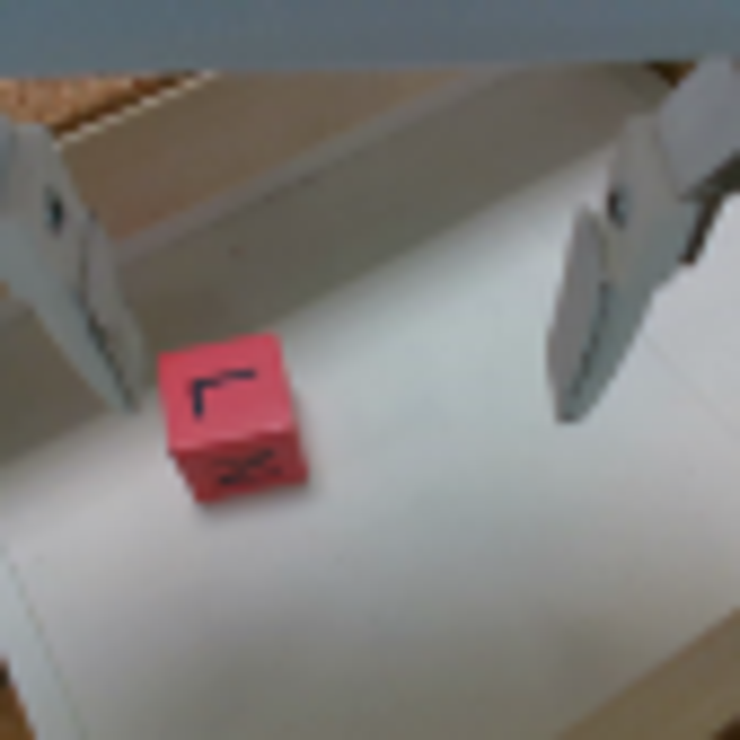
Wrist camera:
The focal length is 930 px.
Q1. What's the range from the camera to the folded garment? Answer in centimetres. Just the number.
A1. Not in this picture

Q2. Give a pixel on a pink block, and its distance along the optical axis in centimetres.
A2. <233, 418>, 25.3 cm

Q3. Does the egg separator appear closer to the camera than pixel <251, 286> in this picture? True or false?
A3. Not in view

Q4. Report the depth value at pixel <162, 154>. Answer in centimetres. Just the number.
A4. 23.1

